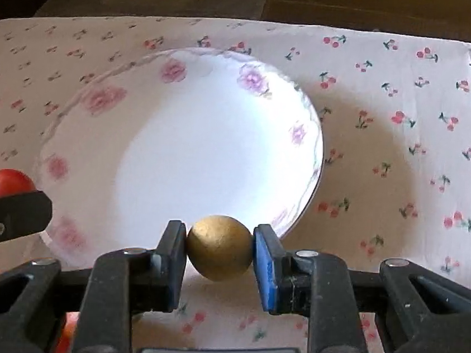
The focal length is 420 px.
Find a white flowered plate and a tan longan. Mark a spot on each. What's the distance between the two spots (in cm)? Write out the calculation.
White flowered plate: pixel (186, 134), depth: about 29.4 cm
Tan longan: pixel (218, 243), depth: about 12.9 cm
Offset in the image plane: about 4.1 cm
Depth offset = 29.4 - 12.9 = 16.5 cm
Total distance = sqrt(offset in the image plane^2 + depth offset^2) = sqrt(4.1^2 + 16.5^2) = 17.0 cm
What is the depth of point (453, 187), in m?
0.24
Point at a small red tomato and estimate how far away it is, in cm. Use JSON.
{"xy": [4, 182], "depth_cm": 17.6}
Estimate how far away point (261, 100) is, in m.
0.29
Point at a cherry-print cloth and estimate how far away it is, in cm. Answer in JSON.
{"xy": [432, 167], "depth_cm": 25.5}
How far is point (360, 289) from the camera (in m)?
0.09
